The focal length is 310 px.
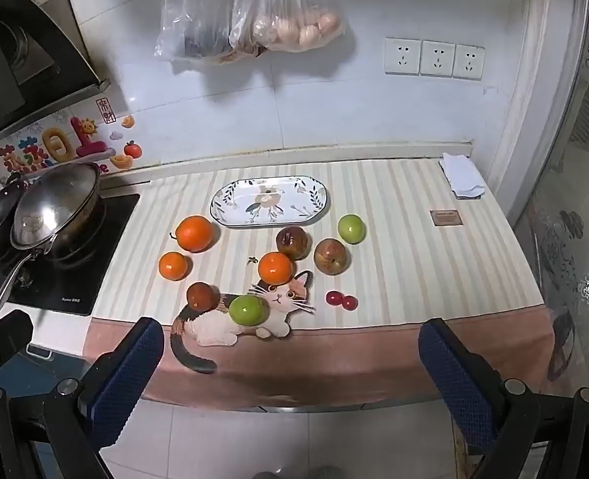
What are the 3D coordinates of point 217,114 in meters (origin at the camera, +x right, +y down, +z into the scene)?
(-0.196, -0.317, 0.725)

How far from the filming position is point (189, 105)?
2.290ft

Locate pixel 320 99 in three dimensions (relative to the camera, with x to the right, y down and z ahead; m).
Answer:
(0.064, -0.339, 0.693)

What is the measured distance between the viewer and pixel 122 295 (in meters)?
0.61

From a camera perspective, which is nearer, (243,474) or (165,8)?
(165,8)

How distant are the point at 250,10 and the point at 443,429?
146.8cm

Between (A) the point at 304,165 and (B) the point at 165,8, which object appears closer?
(B) the point at 165,8

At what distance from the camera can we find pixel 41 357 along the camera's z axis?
0.59m

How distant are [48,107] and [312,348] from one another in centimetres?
85.0

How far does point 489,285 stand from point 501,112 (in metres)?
0.50

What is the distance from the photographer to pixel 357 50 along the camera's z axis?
589mm

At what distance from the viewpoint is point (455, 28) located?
1.678ft

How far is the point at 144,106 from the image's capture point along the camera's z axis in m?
0.69

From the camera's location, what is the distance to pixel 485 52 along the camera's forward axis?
54.3cm

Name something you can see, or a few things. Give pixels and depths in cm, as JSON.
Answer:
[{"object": "oval flowered plate", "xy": [226, 204], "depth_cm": 74.1}]

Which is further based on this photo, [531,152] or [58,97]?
[531,152]

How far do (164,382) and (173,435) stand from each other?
793mm

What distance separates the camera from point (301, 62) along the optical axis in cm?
61.8
